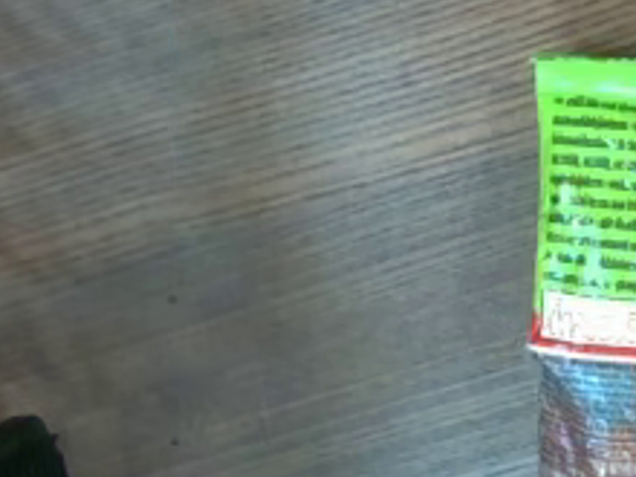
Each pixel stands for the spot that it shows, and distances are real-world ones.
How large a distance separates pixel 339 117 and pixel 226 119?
0.110ft

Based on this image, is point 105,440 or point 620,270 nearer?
point 620,270

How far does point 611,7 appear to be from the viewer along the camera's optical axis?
233mm

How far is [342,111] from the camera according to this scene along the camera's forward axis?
0.875 ft

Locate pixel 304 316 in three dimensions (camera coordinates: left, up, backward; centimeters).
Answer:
(0.2, -2.2, -28.5)

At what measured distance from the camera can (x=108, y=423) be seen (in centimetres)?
31.6

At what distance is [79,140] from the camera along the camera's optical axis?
0.298 meters

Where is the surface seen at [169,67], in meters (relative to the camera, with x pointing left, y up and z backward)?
(0.041, 0.049, -0.282)

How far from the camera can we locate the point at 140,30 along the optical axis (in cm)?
28.3

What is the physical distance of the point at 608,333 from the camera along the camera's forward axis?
0.739 ft

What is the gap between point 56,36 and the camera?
0.293m

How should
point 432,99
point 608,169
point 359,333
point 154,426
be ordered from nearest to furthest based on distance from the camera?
1. point 608,169
2. point 432,99
3. point 359,333
4. point 154,426

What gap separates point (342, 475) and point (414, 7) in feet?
0.457

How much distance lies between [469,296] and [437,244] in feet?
0.056

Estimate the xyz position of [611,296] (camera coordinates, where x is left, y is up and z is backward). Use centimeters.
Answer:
(-7.1, -1.5, -22.3)

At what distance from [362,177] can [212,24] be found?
61mm

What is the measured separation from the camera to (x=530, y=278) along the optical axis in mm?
258

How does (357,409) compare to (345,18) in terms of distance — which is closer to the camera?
(345,18)

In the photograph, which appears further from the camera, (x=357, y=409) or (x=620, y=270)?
(x=357, y=409)

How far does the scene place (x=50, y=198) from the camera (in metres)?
0.305

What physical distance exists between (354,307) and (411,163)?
4.6 cm

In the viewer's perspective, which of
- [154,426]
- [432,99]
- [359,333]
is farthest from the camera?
[154,426]

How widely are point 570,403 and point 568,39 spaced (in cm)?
9.5
